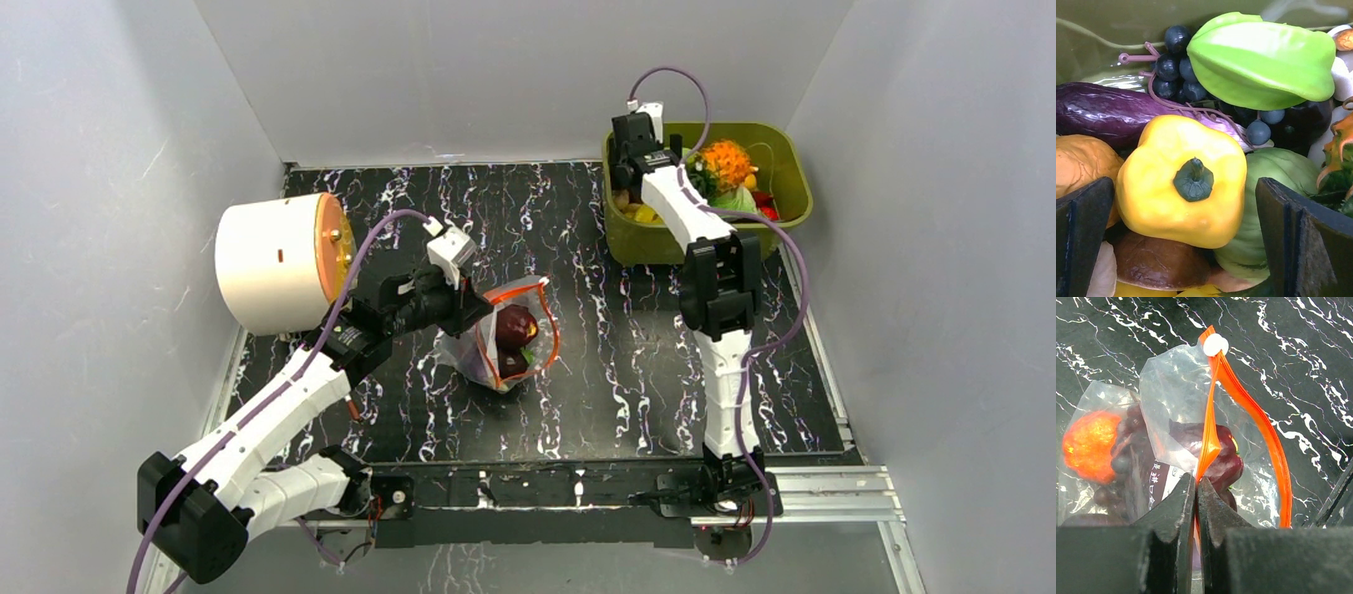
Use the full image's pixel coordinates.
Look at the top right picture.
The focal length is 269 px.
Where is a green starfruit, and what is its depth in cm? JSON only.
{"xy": [1258, 59], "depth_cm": 14.5}
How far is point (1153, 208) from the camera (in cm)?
12.7
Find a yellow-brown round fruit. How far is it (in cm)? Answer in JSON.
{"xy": [1056, 170], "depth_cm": 13.0}
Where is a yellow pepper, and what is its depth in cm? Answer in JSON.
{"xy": [1180, 179], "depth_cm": 13.1}
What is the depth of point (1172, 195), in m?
0.130
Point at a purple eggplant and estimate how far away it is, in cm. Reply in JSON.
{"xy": [1090, 111], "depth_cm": 17.1}
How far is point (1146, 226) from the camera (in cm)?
12.9
